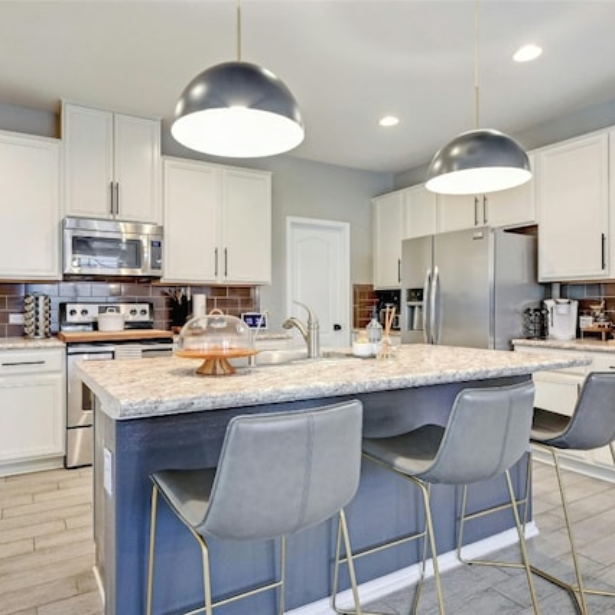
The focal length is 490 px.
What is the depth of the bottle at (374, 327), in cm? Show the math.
Opposite edges: (375, 305), (373, 343)
Actual span ≈ 18.8 cm
Span in pixels = √((375 - 373)² + (343 - 305)²) = 38 px
Depth = focal length · actual span / span in pixels = 490 · 18.8 / 38 = 242.4 cm
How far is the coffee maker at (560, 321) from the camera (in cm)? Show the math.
Opposite edges: (561, 298), (561, 340)
Actual span ≈ 32.7 cm
Span in pixels = 340 - 298 = 42 px
Depth = focal length · actual span / span in pixels = 490 · 32.7 / 42 = 381.5 cm
